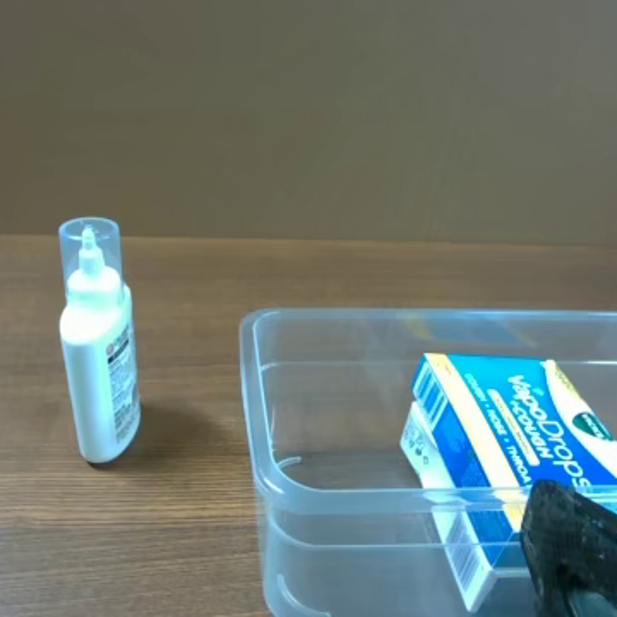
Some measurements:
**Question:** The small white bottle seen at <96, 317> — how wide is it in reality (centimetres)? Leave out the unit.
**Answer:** 4

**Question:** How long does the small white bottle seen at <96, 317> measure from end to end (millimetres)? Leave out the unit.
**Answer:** 141

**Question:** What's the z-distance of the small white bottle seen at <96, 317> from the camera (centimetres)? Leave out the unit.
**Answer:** 29

